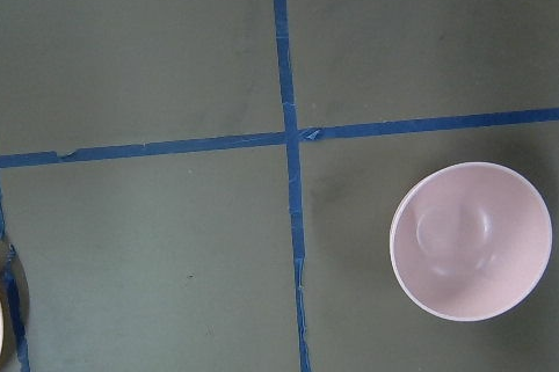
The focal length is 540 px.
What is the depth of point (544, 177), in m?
0.435
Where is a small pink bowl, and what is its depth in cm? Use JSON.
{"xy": [470, 238], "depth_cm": 43.6}
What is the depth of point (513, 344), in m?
0.463
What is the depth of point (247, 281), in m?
0.448
